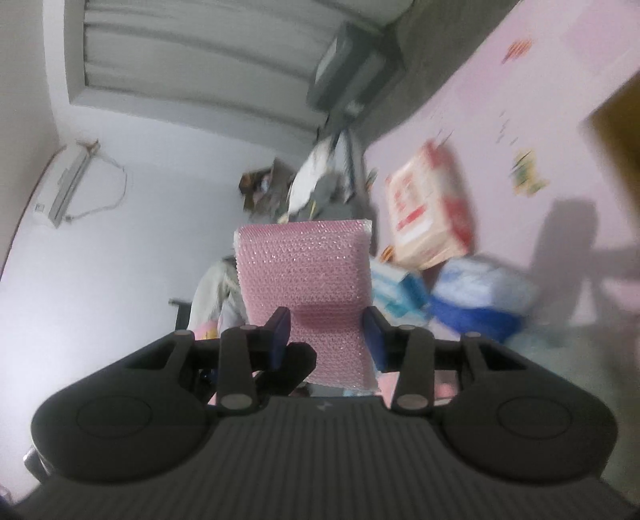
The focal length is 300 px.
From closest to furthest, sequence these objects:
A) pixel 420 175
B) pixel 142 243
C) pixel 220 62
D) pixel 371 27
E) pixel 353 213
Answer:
pixel 420 175, pixel 353 213, pixel 371 27, pixel 220 62, pixel 142 243

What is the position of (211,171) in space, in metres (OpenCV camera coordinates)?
(-1.257, -0.821, 3.056)

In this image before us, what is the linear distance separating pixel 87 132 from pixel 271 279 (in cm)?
372.6

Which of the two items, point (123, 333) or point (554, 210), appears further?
point (123, 333)

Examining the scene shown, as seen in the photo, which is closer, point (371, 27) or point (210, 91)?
point (371, 27)

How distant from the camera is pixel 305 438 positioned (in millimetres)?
47

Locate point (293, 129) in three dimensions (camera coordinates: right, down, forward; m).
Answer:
(-0.338, -1.218, 2.927)

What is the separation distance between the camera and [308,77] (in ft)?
7.231

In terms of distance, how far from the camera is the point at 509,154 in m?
0.310

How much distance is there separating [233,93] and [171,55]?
70.9cm

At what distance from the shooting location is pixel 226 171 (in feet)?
10.162

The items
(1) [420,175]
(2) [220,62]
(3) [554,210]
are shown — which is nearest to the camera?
(3) [554,210]

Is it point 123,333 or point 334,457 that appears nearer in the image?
point 334,457

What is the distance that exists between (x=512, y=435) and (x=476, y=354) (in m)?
0.032

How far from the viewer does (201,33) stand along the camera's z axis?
176.0 centimetres

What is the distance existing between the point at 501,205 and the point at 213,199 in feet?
10.162

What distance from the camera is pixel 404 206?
0.417 metres

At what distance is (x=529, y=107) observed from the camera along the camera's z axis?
0.278 meters

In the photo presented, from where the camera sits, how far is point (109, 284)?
223.8 centimetres

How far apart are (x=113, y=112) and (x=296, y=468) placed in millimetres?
3451

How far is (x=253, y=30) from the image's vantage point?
1.767 m

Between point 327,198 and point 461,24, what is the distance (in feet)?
4.123

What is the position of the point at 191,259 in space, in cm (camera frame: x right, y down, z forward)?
(-129.7, 12.6, 268.8)
